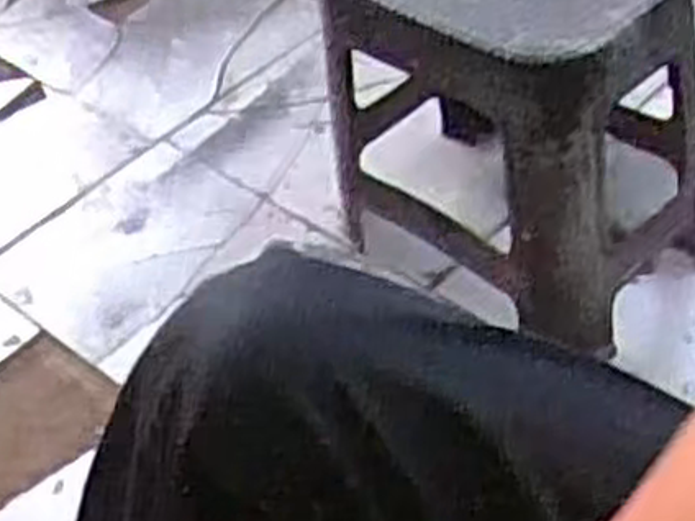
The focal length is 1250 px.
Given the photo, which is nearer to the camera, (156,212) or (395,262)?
(395,262)

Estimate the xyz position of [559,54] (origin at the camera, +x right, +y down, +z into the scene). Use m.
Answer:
(0.157, -0.153, 0.923)

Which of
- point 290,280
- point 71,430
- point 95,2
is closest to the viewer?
point 290,280

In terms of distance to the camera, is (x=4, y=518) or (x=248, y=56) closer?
(x=4, y=518)

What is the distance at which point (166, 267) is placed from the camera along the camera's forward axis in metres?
1.248

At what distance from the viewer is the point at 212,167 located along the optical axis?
4.392 feet

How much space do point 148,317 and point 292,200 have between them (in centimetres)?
19.2

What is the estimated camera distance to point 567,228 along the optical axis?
1.013 metres

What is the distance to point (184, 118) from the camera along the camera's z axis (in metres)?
1.419

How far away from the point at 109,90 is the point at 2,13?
0.891 feet

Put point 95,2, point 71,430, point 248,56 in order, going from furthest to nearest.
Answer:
point 95,2 > point 248,56 > point 71,430

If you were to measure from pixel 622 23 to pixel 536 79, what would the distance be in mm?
77

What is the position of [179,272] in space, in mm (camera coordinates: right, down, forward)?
(-165, 12, 1244)

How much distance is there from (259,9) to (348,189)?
508 millimetres

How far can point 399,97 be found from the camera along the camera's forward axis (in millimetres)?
1214

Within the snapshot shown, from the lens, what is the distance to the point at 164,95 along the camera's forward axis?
144.5 cm

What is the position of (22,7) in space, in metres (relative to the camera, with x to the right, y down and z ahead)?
(-0.412, -0.321, 1.626)

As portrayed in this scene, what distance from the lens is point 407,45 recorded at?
39.60 inches

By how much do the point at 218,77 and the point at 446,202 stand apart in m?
0.332

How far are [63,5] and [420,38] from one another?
780 mm

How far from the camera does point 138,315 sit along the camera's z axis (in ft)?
3.934

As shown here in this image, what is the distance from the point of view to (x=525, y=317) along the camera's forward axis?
1.033 metres

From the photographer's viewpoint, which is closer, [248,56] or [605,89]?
[605,89]
